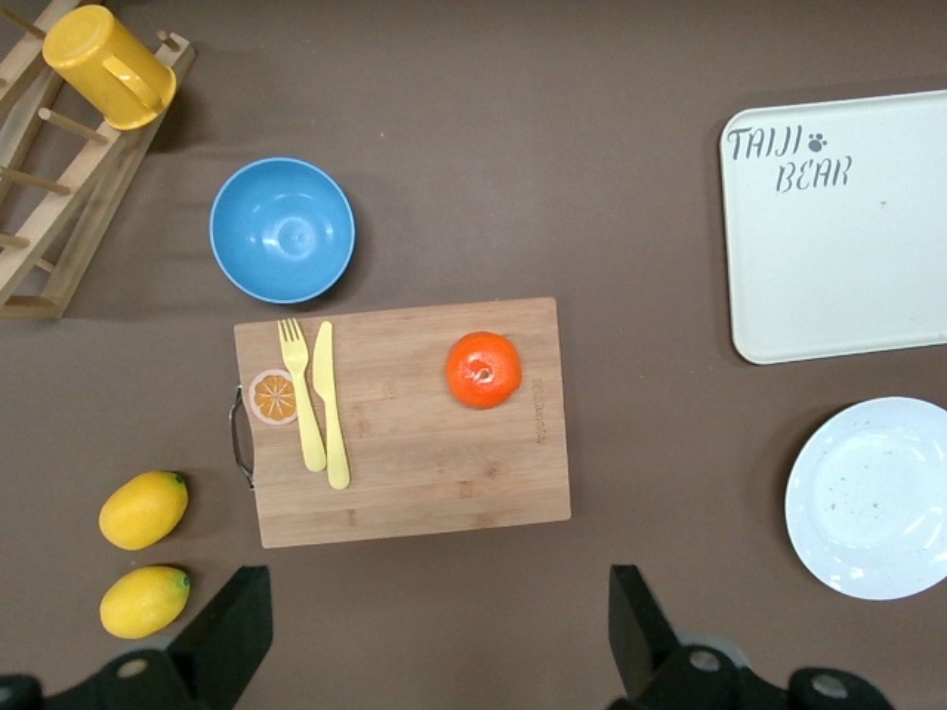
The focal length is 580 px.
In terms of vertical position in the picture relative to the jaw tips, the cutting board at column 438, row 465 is further up.
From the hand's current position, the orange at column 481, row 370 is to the right.
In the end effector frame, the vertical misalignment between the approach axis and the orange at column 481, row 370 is 2 centimetres up.
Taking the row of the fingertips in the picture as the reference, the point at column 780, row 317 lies above it.
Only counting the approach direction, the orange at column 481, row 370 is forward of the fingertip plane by 38 centimetres.
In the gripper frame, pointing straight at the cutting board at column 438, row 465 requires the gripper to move down.
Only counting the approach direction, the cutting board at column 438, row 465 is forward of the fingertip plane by 43 centimetres.
